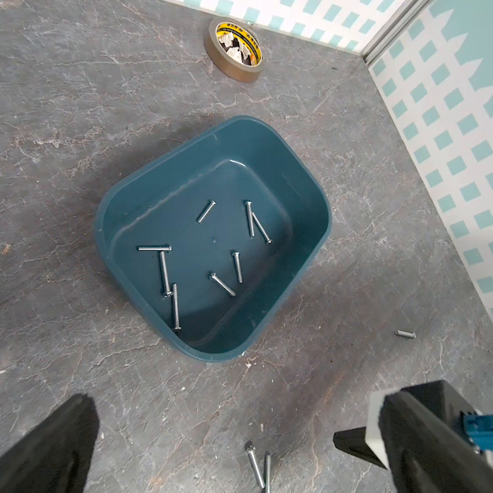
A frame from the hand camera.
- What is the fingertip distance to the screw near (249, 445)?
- 22.5 cm
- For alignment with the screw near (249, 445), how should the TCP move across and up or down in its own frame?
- right: 1.5 cm, down: 19.8 cm
